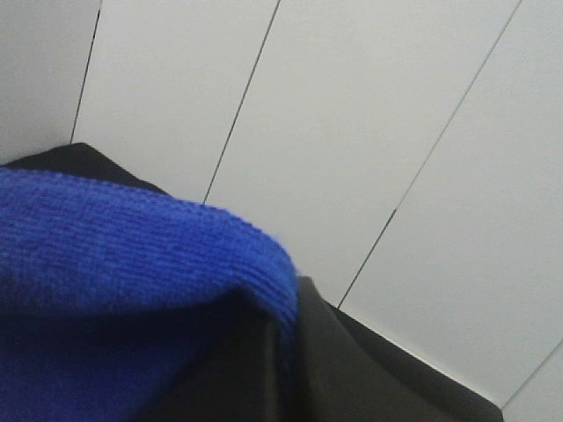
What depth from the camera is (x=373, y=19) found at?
795mm

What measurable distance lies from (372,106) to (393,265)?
333 millimetres

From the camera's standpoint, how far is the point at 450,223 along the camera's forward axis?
860 millimetres

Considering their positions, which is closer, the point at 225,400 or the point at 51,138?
the point at 225,400

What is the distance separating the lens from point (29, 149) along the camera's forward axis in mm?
1037

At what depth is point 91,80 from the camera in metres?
1.050

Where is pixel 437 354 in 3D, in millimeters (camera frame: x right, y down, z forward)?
(337, 343, 958)

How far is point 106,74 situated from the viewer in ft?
3.382

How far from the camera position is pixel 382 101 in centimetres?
83.4

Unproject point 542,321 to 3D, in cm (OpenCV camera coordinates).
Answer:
(50.2, 24.2, 85.7)

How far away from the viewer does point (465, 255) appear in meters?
0.870

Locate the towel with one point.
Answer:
[115, 255]

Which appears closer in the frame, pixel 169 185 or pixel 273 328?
pixel 273 328

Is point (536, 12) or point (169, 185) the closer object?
point (536, 12)

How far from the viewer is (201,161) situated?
1.017 meters

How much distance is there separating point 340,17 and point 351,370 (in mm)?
824

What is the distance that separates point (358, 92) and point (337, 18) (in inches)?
5.47

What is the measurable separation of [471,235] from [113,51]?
2.830ft
